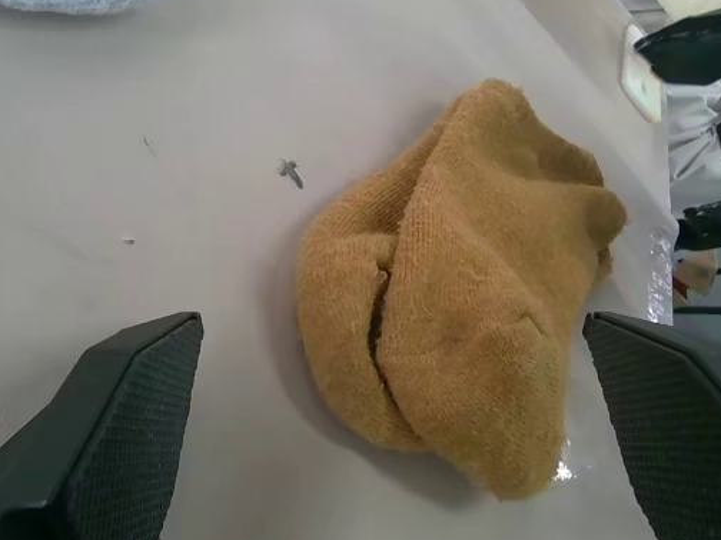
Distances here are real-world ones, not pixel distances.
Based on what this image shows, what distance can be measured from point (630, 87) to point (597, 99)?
0.07 meters

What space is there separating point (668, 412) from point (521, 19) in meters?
0.34

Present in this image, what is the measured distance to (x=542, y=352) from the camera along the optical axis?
12.7 cm

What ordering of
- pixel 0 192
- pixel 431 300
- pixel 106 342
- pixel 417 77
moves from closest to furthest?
pixel 106 342, pixel 0 192, pixel 431 300, pixel 417 77

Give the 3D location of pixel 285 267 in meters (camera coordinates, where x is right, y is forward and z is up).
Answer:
(-0.019, 0.140, 0.000)

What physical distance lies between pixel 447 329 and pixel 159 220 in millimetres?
70

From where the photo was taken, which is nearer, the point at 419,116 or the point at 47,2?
the point at 47,2

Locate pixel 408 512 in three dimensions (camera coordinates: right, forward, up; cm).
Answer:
(1.1, 12.9, -5.6)

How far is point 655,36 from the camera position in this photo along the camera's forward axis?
0.693 ft

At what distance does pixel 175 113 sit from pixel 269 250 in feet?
0.14

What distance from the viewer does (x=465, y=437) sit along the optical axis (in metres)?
0.12

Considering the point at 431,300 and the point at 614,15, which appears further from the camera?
the point at 614,15

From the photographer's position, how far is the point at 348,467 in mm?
125

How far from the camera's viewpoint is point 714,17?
205 mm

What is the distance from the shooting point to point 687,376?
0.07 metres

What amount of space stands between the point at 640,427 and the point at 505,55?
273 millimetres

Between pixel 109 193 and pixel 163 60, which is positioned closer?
pixel 109 193

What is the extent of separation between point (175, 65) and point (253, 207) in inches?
1.82

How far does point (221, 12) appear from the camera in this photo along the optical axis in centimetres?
17.4

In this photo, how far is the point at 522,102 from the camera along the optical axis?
0.700ft

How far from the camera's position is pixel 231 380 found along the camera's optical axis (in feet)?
0.38

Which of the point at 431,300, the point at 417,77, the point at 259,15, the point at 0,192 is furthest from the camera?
the point at 417,77

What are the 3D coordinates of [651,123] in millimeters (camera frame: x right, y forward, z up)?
(227, 447, 115)
